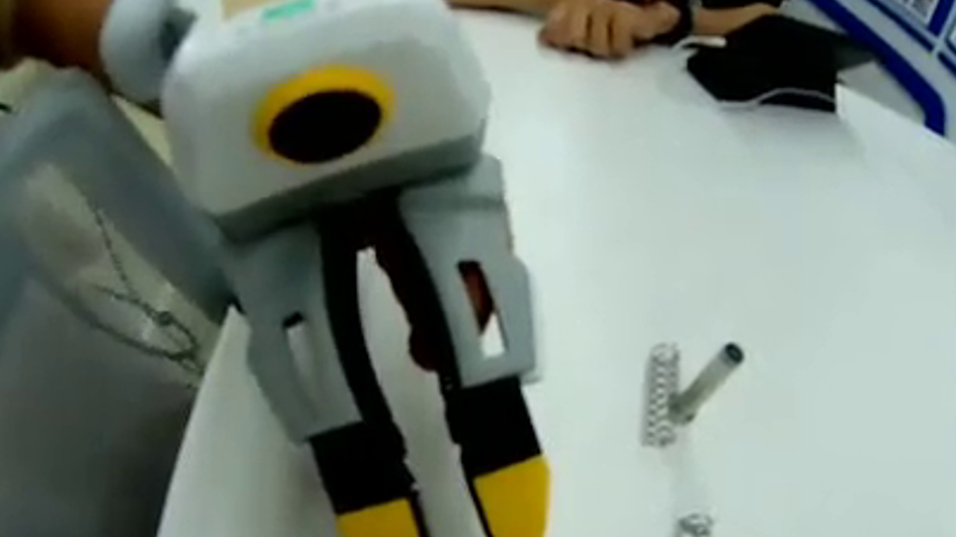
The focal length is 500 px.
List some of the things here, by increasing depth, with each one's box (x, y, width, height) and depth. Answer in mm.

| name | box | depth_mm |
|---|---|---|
| metal rod | [668, 342, 76, 83] | 228 |
| metal spring | [642, 345, 38, 102] | 247 |

